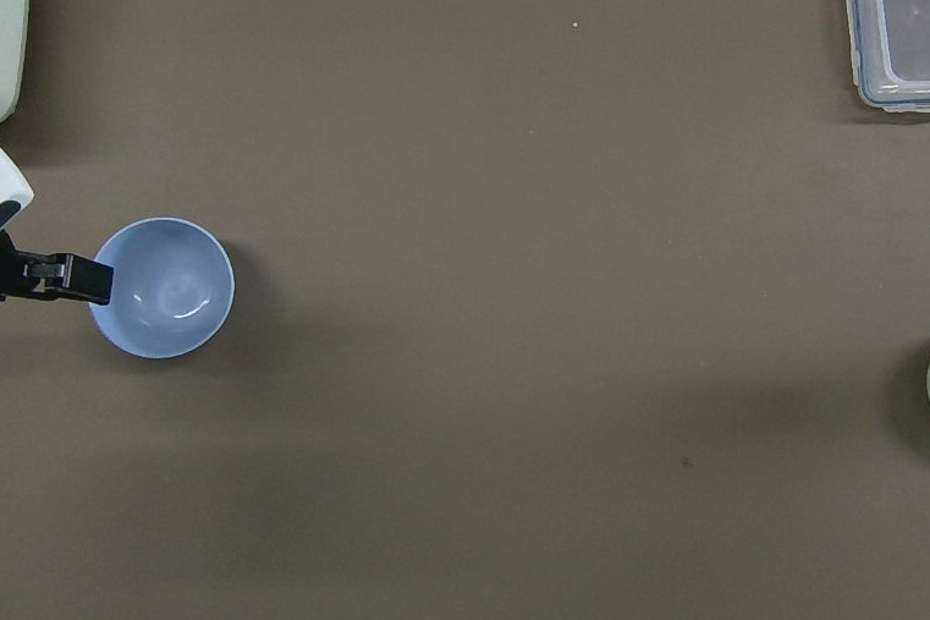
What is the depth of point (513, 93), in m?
0.881
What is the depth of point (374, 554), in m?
0.822
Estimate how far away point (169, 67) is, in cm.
87.9
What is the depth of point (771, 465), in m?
0.839
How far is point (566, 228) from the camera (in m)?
0.860
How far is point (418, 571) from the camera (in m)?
0.821
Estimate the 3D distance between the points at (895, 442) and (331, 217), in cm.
61.6
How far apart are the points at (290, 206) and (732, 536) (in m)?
0.557
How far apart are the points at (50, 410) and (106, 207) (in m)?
0.211
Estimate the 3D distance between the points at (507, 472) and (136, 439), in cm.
37.2
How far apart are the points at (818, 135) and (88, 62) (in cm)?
77.0
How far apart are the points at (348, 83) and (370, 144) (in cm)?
7.0
